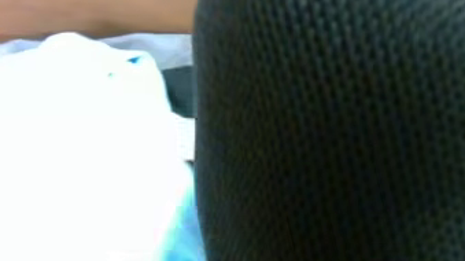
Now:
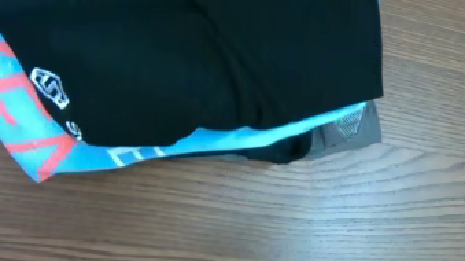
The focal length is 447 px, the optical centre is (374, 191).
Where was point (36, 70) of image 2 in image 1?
out of view
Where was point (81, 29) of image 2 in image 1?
out of view
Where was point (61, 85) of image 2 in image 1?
out of view
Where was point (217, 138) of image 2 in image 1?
out of view
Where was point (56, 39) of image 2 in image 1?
out of view
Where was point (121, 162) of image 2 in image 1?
out of view
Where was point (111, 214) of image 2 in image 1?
out of view
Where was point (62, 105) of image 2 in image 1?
out of view
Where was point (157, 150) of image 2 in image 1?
out of view
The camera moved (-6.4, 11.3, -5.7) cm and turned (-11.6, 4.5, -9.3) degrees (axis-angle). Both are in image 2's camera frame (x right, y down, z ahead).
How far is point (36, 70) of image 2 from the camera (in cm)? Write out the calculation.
In image 1: out of view, so can't triangulate
Depth ≈ 22.9 cm
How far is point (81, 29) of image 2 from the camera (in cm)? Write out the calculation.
In image 1: out of view, so can't triangulate
Depth ≈ 22.3 cm
